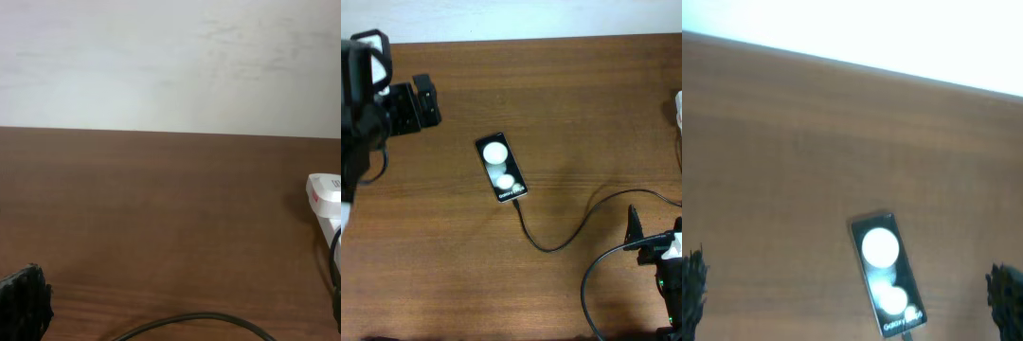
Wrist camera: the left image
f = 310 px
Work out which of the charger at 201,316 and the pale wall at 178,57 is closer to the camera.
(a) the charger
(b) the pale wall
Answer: (a)
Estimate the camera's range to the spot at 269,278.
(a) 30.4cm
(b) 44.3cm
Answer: (a)
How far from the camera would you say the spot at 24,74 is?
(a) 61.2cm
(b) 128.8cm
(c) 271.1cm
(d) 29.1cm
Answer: (a)
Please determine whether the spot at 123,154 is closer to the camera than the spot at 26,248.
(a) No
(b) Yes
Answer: (a)
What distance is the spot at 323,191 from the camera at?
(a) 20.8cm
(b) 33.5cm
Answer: (b)
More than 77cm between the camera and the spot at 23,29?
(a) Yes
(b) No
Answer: (b)
